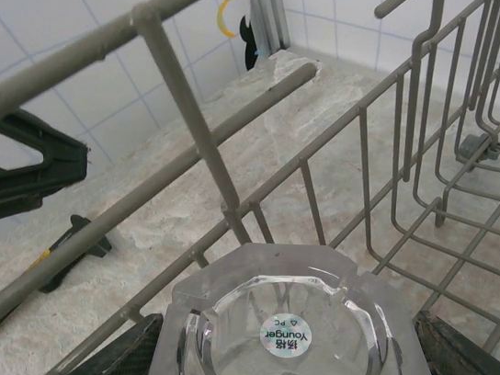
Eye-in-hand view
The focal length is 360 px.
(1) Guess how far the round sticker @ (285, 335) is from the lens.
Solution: 0.092 metres
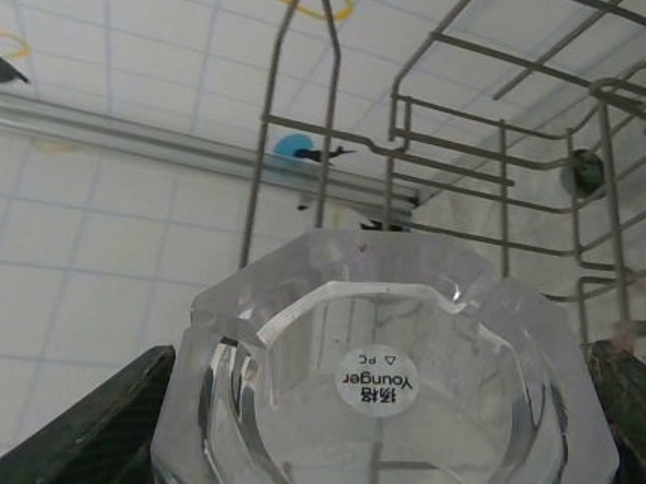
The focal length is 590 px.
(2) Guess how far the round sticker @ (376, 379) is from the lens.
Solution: 0.094 metres
